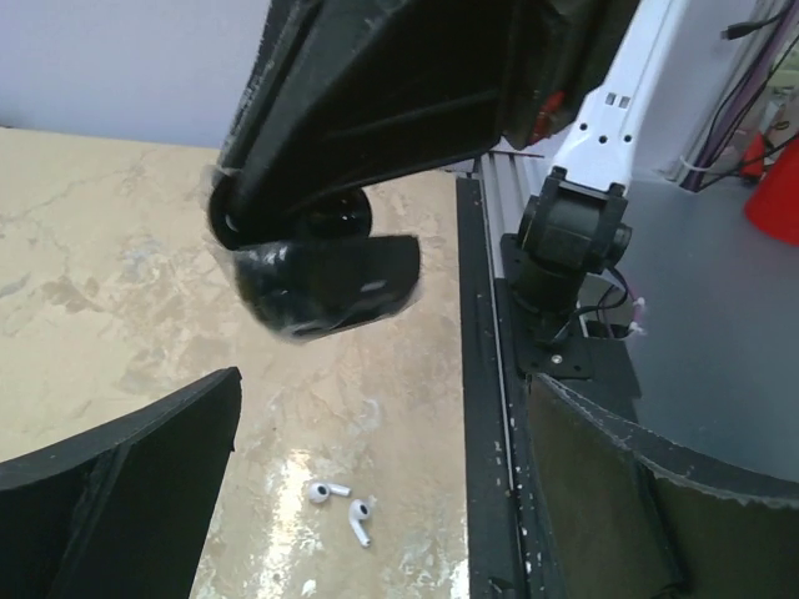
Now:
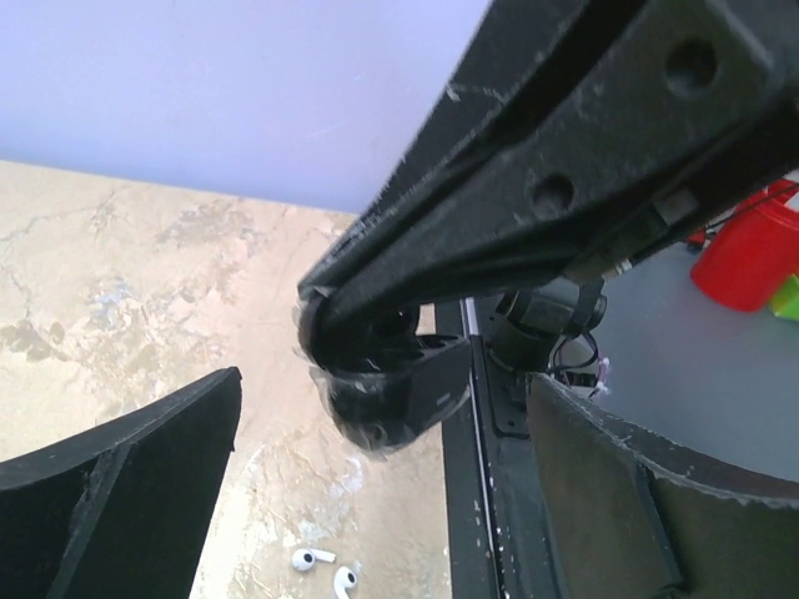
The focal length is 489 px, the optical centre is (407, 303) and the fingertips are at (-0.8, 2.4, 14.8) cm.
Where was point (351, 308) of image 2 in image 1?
[253, 185]
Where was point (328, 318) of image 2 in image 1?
[237, 201]
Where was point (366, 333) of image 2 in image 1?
[297, 227]
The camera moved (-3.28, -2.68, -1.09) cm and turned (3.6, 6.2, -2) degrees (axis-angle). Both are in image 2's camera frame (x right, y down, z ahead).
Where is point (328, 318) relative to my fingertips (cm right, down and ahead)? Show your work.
In image 1: (237, 201)
Lens distortion: small
Without the rotation = (237, 201) rotated by (-3.6, -6.2, 2) degrees = (181, 222)
Parallax in x = 181 − 328 = -147 px
Pixels from centre = 181 − 407 = -226 px
Depth = (focal length × move right − pixels from centre × move ahead) / parallax = (489 × (-3.28) − (-226) × (-1.09)) / (-147) = (-1603.92 − 246.34) / (-147) = -1850.26 / (-147) = 12.6 cm
Right of the camera = (x − centre x) × depth / focal length = (328 − 407) × 12.6 / 489 = -2.0 cm
Down from the camera = (y − centre y) × depth / focal length = (318 − 303) × 12.6 / 489 = 0.4 cm
Offset = (right, down, depth) − fingertips = (-2.0, 0.4, 12.6) − (-0.8, 2.4, 14.8) = (-1.2, -2.0, -2.2) cm
Between the fingers? no
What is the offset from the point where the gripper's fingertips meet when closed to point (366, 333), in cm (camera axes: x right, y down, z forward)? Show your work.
In image 1: (297, 227)
Lens distortion: small
Without the rotation = (297, 227) rotated by (-3.6, -6.2, 2) degrees = (243, 252)
Parallax in x = 243 − 366 = -123 px
Pixels from centre = 243 − 407 = -164 px
Depth = (focal length × move right − pixels from centre × move ahead) / parallax = (489 × (-3.28) − (-164) × (-1.09)) / (-123) = (-1603.92 − 178.76) / (-123) = -1782.68 / (-123) = 14.5 cm
Right of the camera = (x − centre x) × depth / focal length = (366 − 407) × 14.5 / 489 = -1.2 cm
Down from the camera = (y − centre y) × depth / focal length = (333 − 303) × 14.5 / 489 = 0.9 cm
Offset = (right, down, depth) − fingertips = (-1.2, 0.9, 14.5) − (-0.8, 2.4, 14.8) = (-0.4, -1.5, -0.3) cm
Between the fingers? maybe
